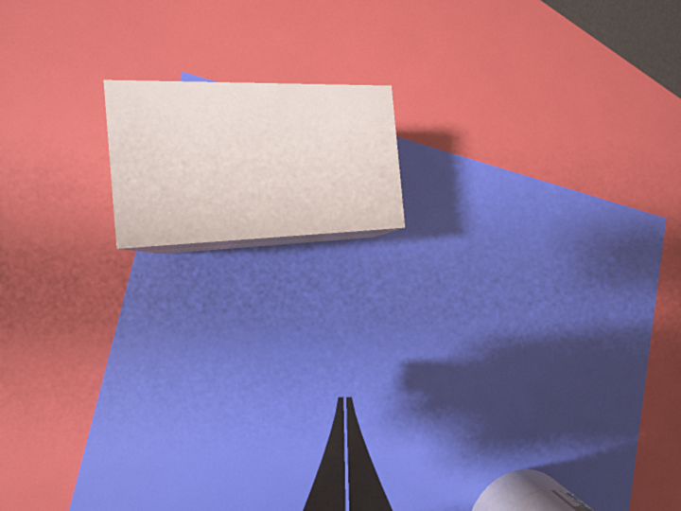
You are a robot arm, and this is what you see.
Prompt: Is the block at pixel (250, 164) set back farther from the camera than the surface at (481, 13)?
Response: no

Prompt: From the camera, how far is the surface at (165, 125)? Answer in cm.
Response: Looks like 9.7 centimetres.

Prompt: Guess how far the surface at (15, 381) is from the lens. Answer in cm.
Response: I'd estimate 11.8 centimetres.

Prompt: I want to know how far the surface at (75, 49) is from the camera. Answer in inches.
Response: That's 5.0 inches.

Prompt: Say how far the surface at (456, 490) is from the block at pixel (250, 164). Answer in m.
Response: 0.172 metres or so.

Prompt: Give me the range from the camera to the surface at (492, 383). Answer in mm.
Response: 155 millimetres from the camera.

